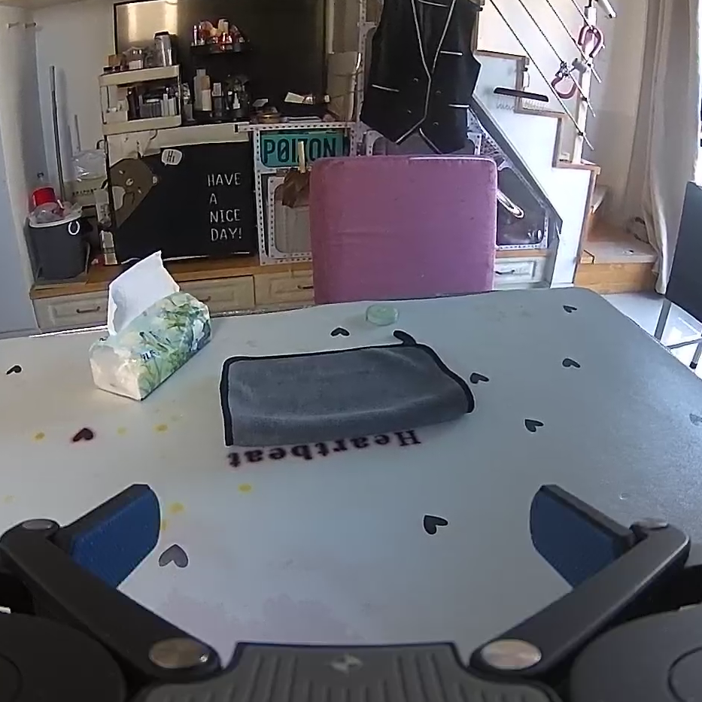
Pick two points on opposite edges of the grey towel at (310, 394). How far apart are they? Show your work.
Real size ~ 29.4 cm
Endpoints: (222, 409), (453, 372)
Size in the image = sqrt((453 - 222)**2 + (409 - 372)**2) = 234 px
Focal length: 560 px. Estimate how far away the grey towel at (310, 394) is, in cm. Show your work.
Distance from the camera = focal length * real size / size in the image = 560 * 29.4 / 234 = 70.4 cm
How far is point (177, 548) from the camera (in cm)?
49.4
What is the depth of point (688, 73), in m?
2.299
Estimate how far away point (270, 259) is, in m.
2.322
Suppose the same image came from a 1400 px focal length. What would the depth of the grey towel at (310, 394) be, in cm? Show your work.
Distance from the camera = focal length * real size / size in the image = 1400 * 29.4 / 234 = 175.9 cm
